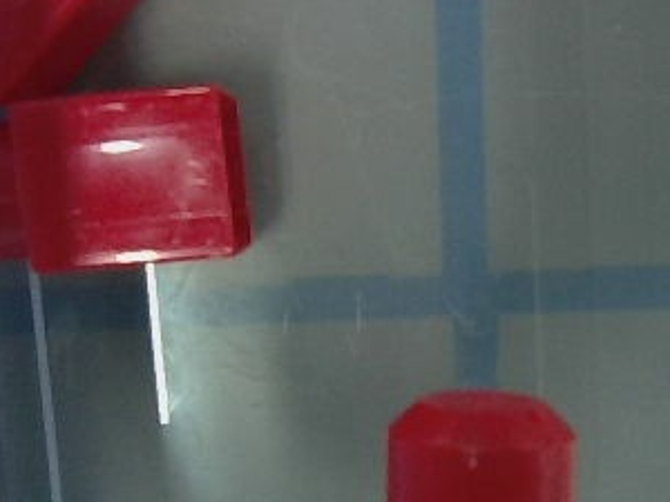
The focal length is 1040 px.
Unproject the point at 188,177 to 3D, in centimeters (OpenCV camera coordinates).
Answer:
(-2.6, -1.3, 18.8)

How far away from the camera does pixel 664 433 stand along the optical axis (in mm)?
229

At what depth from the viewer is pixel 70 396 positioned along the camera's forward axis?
0.740 feet

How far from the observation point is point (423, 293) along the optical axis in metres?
0.226

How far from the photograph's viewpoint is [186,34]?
22.0 cm

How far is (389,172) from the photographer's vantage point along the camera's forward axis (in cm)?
22.4

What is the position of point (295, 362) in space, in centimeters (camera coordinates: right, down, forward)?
(-0.9, 2.4, 22.6)

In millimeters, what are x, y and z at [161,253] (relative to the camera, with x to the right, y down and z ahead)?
(-31, 1, 189)

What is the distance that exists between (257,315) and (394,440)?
9.1 centimetres

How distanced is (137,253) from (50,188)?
0.061ft

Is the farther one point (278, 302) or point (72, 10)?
point (278, 302)

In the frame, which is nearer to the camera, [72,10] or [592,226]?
[72,10]

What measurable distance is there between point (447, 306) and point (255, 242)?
0.044 metres

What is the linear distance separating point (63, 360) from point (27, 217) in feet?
0.153

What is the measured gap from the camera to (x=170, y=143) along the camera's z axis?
0.187m

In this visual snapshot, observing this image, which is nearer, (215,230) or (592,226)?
(215,230)

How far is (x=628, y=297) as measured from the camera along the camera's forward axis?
0.227m

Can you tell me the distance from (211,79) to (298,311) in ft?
0.170

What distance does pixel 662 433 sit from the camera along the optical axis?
229 mm

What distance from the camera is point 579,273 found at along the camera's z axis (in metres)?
0.226
